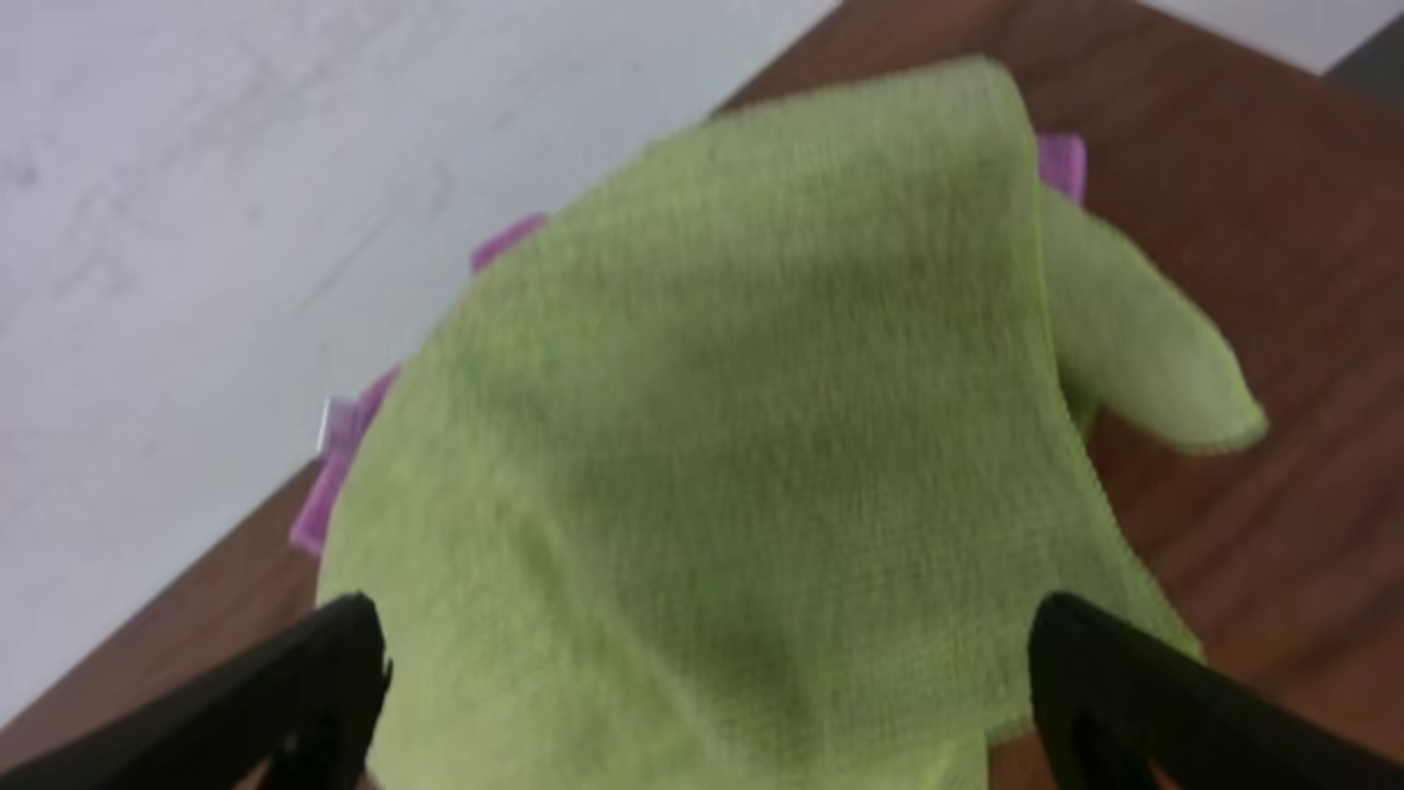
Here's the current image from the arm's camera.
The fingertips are 0.139 m off the table.
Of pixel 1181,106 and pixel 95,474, pixel 1181,106 is lower.
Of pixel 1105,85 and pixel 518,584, pixel 518,584 is higher.
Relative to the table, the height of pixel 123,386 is 0.084 m.
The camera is 0.229 m above the table.
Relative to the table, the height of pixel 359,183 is 0.075 m.
